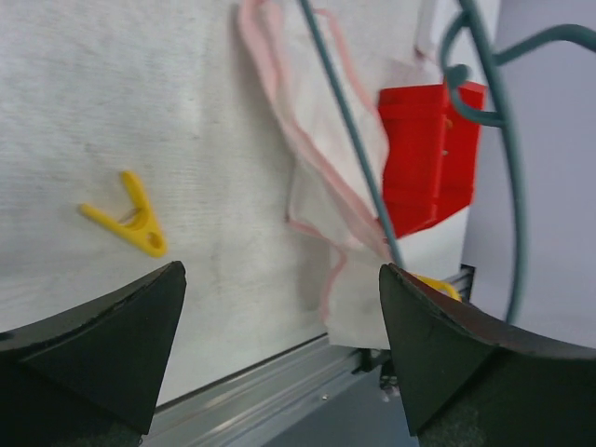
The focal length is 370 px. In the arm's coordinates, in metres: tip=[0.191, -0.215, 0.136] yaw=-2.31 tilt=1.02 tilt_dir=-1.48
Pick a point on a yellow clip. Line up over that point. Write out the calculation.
Yellow clip: at (142, 232)
Going straight down, the gripper lands at: (154, 228)
Error right in the picture: about -0.009 m
Error up in the picture: about -0.001 m
Picture right, in the arm's axes = (cos(yaw), sin(yaw)) = (cos(-2.31), sin(-2.31)) = (-0.674, -0.739)
Picture up, in the arm's axes = (-sin(yaw), cos(yaw)) = (0.739, -0.674)
Move = error right * picture right + error up * picture up = -0.009 * (-0.674, -0.739) + (-0.001) * (0.739, -0.674) = (0.005, 0.007) m
Target = tip + move = (0.191, -0.215) + (0.005, 0.007) = (0.196, -0.208) m
Length of the move = sqrt(0.005^2 + 0.007^2) = 0.009 m
Lined up already (within 0.02 m)? 0.009 < 0.02, so yes
